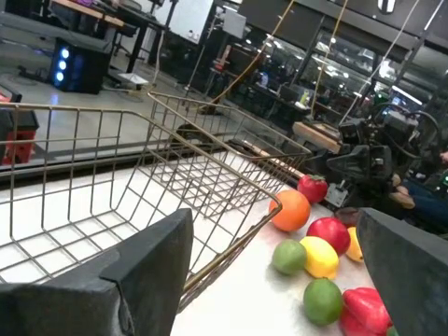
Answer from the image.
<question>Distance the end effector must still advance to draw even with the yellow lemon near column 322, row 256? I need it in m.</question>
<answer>0.269 m</answer>
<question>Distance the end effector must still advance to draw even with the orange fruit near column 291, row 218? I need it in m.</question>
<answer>0.355 m</answer>
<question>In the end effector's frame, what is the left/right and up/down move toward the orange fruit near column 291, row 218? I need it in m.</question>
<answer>0.063 m right / 0.194 m down</answer>
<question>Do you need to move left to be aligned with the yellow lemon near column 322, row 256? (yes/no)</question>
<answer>no</answer>
